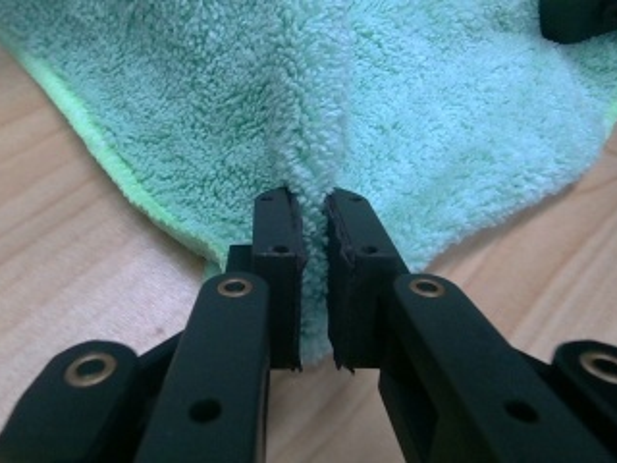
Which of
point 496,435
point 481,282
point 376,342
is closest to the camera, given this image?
point 496,435

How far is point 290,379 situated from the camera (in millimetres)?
100

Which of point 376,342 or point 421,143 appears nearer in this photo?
point 376,342

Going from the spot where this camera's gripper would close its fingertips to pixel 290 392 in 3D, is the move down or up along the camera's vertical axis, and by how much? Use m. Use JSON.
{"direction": "down", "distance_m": 0.032}

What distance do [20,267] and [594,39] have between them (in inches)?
8.58

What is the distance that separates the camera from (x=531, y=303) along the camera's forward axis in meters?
0.124

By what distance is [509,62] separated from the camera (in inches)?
6.19

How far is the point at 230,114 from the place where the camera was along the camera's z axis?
10.9 cm

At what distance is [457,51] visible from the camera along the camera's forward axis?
0.153 meters

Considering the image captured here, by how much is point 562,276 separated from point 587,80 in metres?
0.088

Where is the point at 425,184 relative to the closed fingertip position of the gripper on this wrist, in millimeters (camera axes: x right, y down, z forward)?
(30, -20, 5)

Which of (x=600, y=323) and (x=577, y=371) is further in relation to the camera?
(x=600, y=323)

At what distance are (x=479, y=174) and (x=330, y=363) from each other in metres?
0.069

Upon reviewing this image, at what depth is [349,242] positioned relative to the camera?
0.082m

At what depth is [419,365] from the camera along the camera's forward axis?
62 millimetres

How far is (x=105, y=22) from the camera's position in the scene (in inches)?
4.45

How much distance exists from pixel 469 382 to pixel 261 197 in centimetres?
6.0

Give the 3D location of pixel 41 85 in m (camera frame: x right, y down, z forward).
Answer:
(-0.076, -0.042, 0.113)

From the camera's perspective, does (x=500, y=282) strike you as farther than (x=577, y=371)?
Yes

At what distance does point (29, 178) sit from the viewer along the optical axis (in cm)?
10.7

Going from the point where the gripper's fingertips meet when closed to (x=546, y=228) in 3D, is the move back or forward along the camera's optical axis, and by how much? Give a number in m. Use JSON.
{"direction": "forward", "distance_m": 0.025}

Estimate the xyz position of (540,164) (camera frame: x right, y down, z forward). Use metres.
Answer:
(0.070, -0.020, 0.132)

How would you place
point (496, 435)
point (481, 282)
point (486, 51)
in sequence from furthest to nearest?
point (486, 51), point (481, 282), point (496, 435)

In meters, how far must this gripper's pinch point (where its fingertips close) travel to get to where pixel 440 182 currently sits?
0.041

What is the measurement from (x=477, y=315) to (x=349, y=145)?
2.58 inches

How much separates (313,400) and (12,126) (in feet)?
0.367

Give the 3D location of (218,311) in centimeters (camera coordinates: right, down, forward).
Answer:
(-1.5, 1.3, 6.6)
